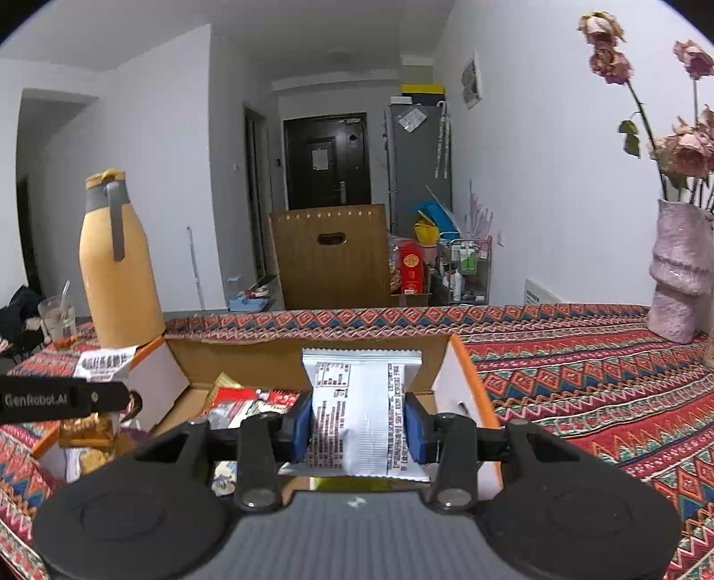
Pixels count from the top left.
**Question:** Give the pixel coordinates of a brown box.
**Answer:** (x=330, y=254)

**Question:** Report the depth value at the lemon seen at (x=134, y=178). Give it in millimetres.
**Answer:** I don't see a lemon.

